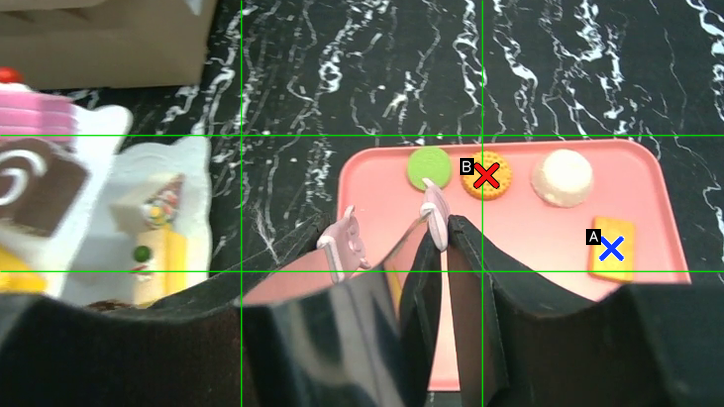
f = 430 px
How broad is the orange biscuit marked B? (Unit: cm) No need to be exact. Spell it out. Five centimetres.
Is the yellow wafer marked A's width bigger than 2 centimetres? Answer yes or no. Yes.
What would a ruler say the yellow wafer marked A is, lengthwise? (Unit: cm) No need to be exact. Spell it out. Six centimetres.
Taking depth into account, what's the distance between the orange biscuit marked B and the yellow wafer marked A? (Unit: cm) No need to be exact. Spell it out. Thirteen centimetres.
